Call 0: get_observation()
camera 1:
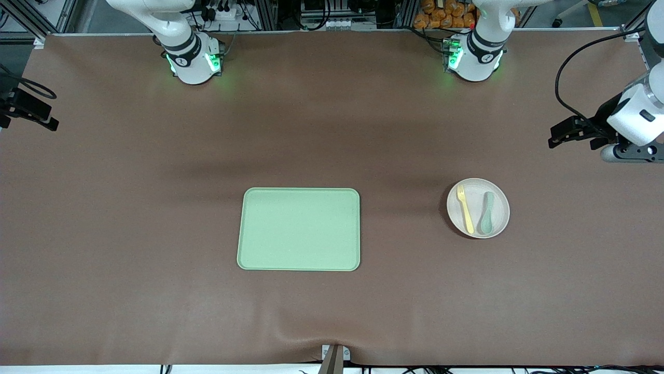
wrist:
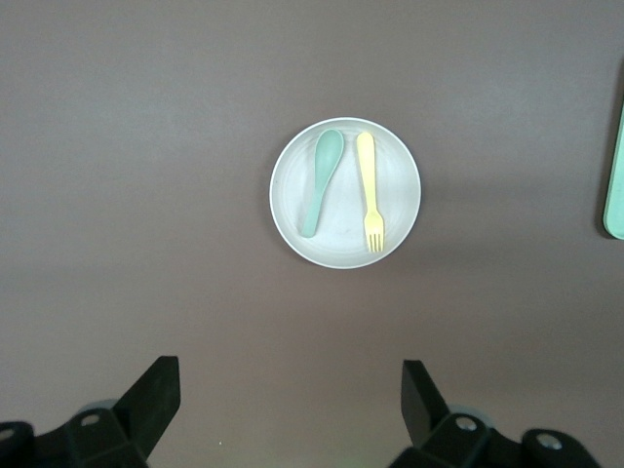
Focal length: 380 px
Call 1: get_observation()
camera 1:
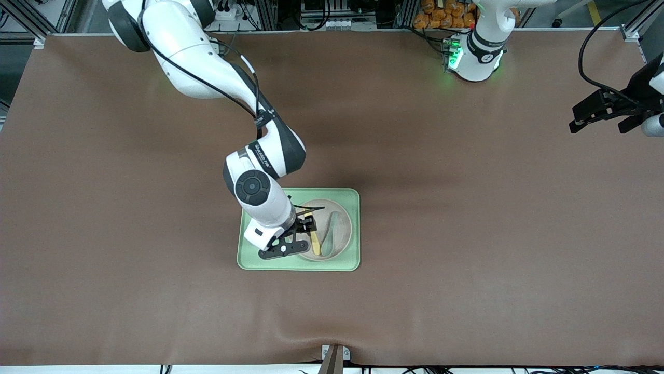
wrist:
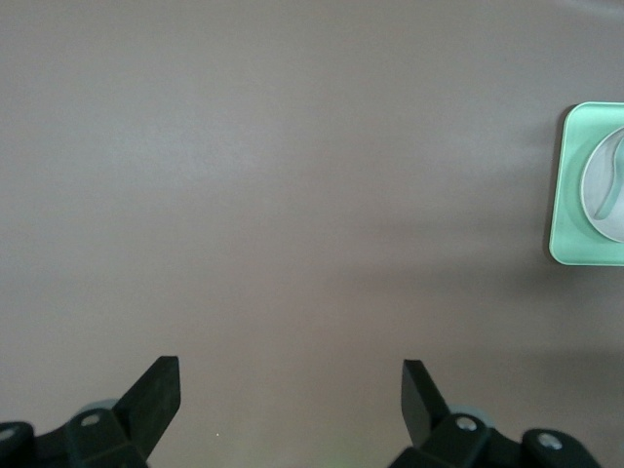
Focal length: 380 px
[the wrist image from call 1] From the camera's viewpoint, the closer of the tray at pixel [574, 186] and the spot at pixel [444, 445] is the spot at pixel [444, 445].
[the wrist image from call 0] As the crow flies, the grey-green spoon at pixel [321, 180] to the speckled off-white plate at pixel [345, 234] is 0.083 meters.
